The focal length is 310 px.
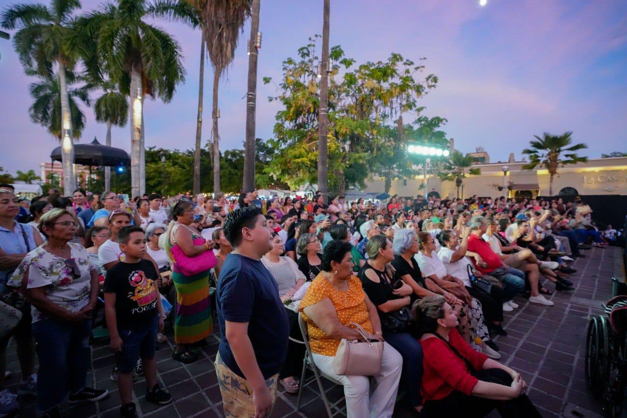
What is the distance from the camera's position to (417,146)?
2291cm

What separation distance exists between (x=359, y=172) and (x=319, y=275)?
20.3 metres

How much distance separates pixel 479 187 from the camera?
33.3 m

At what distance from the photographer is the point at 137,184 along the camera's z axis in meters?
15.0

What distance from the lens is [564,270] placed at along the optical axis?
24.6 ft

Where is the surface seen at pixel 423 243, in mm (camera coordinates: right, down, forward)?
(1570, 494, 4359)

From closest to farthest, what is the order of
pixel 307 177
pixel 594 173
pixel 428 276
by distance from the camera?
pixel 428 276 → pixel 307 177 → pixel 594 173

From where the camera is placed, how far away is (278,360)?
1.71m

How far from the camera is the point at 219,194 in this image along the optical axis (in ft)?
35.3

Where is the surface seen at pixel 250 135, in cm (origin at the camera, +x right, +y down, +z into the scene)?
(-200, -231, 969)

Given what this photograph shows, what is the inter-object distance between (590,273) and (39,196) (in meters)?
12.5

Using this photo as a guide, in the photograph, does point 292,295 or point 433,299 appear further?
point 292,295

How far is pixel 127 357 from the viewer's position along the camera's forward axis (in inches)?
98.6

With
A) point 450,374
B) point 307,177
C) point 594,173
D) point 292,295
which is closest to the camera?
point 450,374

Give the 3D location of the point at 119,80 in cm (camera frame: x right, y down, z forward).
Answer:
(-870, -577, 1374)

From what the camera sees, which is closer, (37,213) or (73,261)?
(73,261)

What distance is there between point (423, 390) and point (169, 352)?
9.75ft

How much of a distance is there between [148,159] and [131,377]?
3205 centimetres

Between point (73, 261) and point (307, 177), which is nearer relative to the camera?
point (73, 261)

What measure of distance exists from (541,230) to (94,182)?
134 ft

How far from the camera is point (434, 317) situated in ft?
8.60

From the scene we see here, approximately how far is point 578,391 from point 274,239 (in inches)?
139

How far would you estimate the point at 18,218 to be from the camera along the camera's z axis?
216 inches
